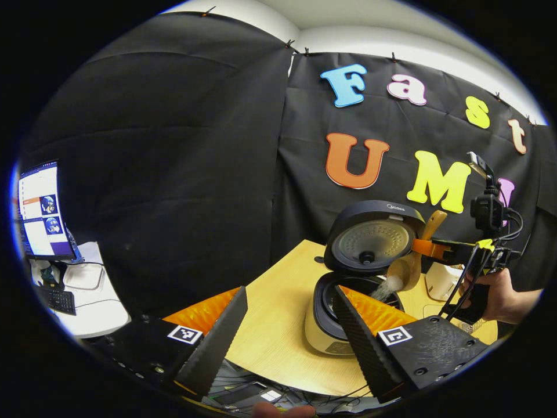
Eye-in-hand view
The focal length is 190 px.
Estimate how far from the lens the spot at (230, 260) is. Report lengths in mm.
969
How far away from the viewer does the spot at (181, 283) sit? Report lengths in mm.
780
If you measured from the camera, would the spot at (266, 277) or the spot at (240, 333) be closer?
spot at (240, 333)
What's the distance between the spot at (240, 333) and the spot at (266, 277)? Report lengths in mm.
269
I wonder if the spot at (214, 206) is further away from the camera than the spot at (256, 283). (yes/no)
yes
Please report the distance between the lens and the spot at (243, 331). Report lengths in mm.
358
